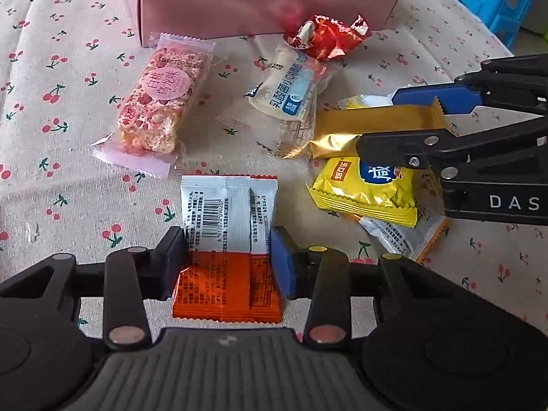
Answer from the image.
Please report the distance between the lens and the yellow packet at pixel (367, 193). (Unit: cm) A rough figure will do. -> Roughly 17 cm from the viewpoint.
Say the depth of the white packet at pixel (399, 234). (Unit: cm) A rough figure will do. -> The depth is 17 cm.
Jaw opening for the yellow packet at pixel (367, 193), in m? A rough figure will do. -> Just about 0.03 m.
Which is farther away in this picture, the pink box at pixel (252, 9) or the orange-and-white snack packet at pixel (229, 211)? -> The pink box is the farther one.
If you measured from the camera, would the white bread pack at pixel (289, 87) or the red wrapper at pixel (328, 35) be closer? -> The white bread pack, it seems.
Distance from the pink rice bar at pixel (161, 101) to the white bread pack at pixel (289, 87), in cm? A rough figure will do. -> 8 cm
